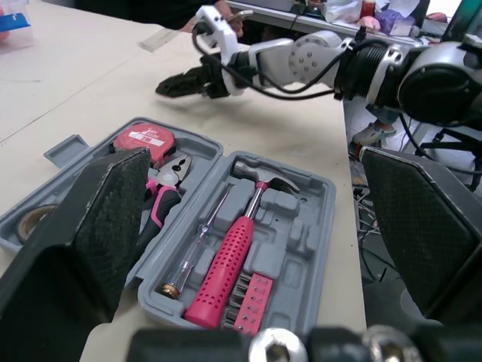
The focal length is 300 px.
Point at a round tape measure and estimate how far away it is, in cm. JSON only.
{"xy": [143, 139], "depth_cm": 32.5}
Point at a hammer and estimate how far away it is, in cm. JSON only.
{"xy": [226, 260], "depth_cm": 22.4}
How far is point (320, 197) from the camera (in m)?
0.313
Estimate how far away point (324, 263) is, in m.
0.239
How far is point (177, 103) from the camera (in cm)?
44.8
